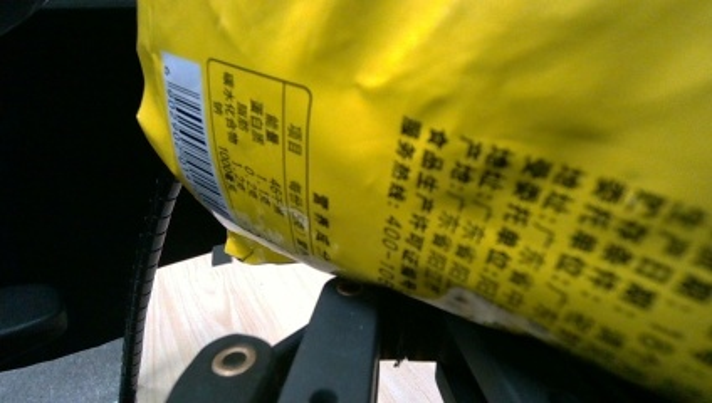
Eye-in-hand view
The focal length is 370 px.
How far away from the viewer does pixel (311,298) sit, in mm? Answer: roughly 334 mm
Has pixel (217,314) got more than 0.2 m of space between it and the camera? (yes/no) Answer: yes
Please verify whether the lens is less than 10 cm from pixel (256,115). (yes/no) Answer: yes
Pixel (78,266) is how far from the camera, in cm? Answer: roughly 79.1 cm
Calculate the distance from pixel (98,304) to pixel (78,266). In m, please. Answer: roughly 0.140 m
